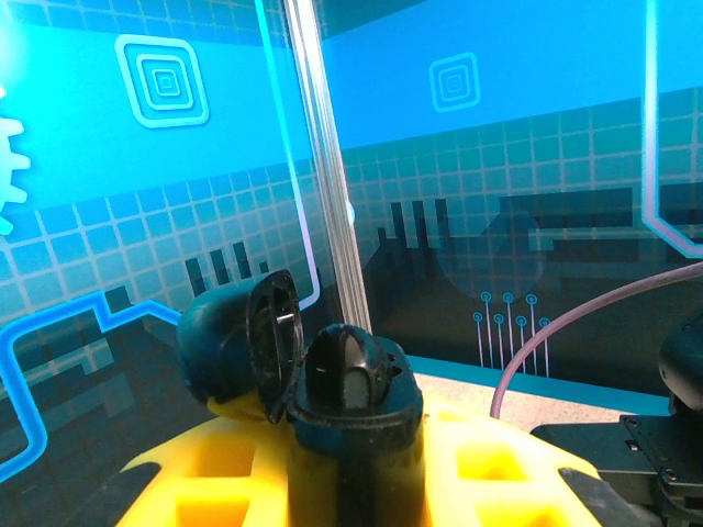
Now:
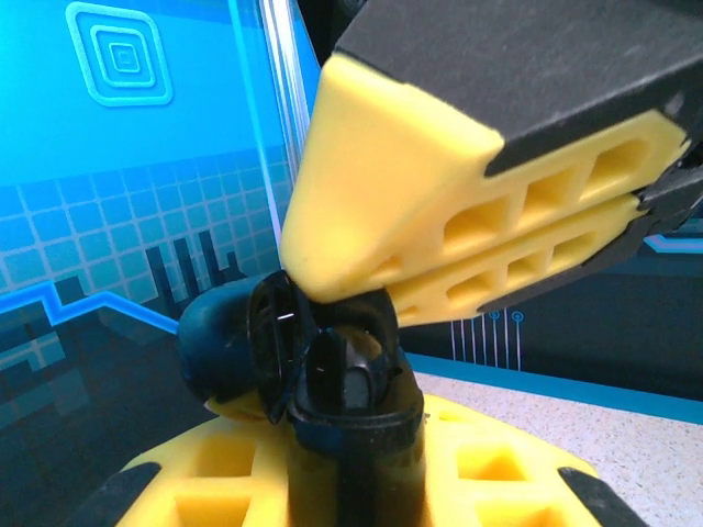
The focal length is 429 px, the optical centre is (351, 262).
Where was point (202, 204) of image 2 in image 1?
[236, 217]
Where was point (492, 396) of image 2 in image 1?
[520, 403]
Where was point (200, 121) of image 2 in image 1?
[234, 138]
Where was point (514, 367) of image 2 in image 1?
[542, 373]
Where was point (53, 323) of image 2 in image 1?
[103, 330]
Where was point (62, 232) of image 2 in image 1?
[111, 245]
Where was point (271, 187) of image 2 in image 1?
[301, 199]
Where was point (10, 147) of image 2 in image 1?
[67, 169]
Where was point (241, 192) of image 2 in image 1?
[272, 205]
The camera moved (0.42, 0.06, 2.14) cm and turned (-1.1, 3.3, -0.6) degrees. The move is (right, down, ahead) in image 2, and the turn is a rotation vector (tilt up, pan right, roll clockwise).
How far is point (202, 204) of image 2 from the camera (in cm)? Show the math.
In image 1: (236, 217)
Lens distortion: small
Without the rotation = (236, 217) rotated by (1.1, -3.3, 0.6) degrees = (209, 206)
Shift in x = 209 - 202 = 7 px, too small to triangulate
Estimated depth ≈ 63.5 cm
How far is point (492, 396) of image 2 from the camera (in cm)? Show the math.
In image 1: (520, 403)
Lens distortion: small
Without the rotation = (520, 403) rotated by (1.1, -3.3, 0.6) degrees = (490, 393)
Shift in y = 393 - 396 = -3 px, too small to triangulate
Estimated depth ≈ 62.8 cm
